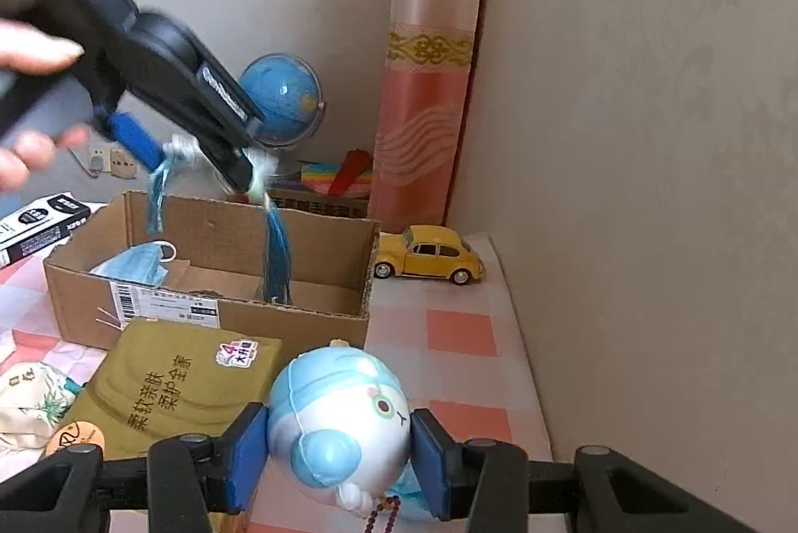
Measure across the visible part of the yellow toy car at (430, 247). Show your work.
Real span ≈ 4.8 cm
Endpoints: (428, 277), (432, 226)
Span in the image = √((432 - 428)² + (277 - 226)²) = 51 px
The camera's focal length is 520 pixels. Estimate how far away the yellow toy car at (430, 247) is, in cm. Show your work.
Distance = focal length × real span / span in the image = 520 × 4.8 / 51 = 48.9 cm
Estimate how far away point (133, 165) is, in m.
1.374
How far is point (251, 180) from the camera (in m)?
0.273
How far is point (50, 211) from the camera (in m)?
0.497
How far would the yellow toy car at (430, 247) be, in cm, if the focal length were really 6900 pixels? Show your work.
Distance = focal length × real span / span in the image = 6900 × 4.8 / 51 = 649.4 cm
